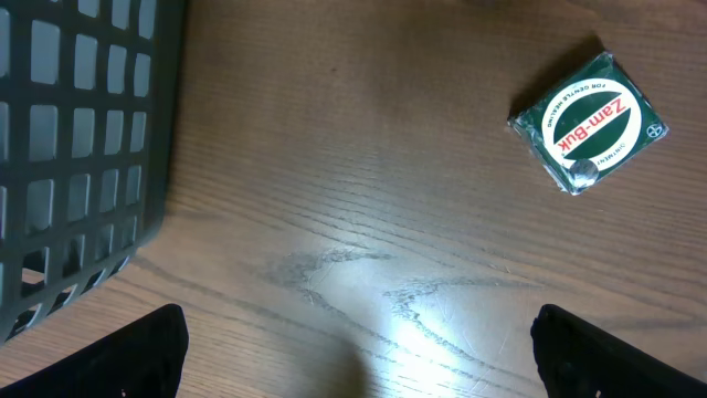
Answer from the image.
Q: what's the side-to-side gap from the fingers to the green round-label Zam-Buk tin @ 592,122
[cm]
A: 14.3 centimetres right
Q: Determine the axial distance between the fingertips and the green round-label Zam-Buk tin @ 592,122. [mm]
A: 143 millimetres
